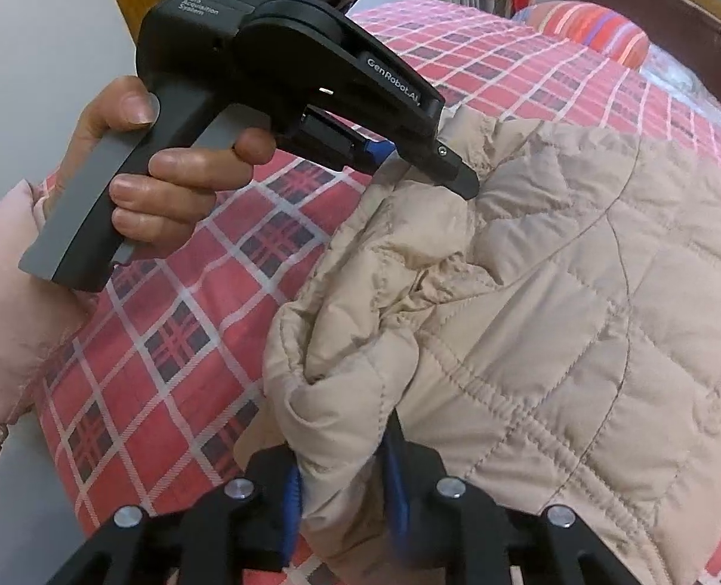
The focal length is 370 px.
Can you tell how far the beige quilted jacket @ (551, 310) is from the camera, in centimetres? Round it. About 13 centimeters
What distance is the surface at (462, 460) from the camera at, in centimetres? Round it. About 11 centimeters
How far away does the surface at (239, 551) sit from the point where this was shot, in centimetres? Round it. About 6 centimeters
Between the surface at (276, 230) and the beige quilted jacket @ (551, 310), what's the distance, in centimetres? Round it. About 19 centimeters
